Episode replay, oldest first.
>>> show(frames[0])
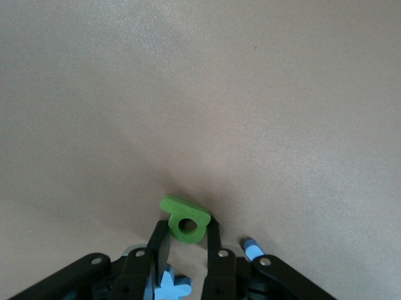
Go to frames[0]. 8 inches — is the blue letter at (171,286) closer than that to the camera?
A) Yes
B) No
A

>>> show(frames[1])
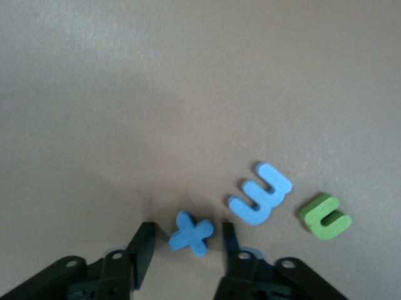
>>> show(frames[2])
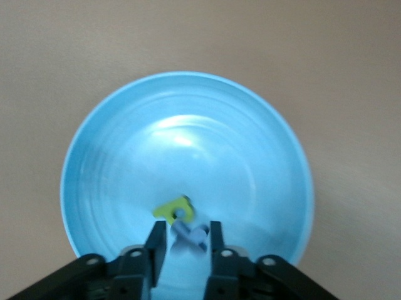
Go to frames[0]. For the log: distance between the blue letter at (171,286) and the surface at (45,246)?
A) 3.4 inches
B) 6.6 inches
A

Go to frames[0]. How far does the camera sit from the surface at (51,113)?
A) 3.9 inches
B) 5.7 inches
B

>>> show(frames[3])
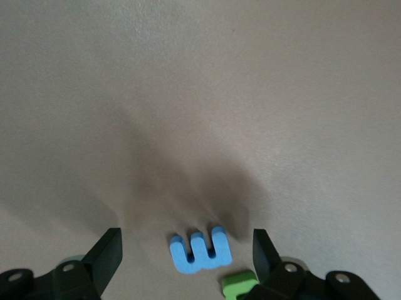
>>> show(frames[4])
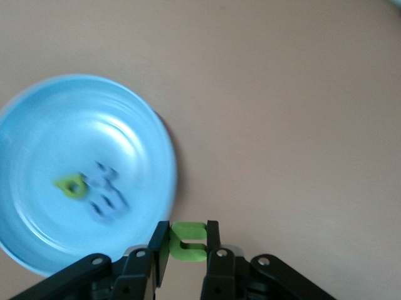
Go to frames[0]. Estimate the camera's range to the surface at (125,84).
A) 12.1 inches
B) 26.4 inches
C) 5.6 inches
C

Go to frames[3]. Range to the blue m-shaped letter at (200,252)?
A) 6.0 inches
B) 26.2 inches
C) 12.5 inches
A

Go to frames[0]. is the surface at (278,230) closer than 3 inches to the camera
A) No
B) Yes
A

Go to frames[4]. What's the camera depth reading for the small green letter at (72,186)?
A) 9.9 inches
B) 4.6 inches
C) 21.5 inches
A

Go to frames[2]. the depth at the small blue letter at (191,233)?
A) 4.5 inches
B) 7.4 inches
B

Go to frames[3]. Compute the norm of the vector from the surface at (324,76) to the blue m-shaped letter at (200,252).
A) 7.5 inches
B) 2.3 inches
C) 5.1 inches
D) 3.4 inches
C

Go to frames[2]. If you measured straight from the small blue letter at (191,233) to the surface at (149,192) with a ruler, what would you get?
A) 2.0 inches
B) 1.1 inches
A

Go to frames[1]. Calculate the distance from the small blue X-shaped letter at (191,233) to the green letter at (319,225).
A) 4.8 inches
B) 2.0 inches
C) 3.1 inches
C

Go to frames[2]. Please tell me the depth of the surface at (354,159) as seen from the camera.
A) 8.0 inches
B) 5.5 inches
A

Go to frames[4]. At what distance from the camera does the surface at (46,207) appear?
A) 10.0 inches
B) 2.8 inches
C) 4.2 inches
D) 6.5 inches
A

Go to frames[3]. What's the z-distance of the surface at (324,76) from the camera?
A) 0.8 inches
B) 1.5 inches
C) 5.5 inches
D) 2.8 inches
C

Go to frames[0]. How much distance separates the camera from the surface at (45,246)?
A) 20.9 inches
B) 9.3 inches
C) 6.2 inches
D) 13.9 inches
C

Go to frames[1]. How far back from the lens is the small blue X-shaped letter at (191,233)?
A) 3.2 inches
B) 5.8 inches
B

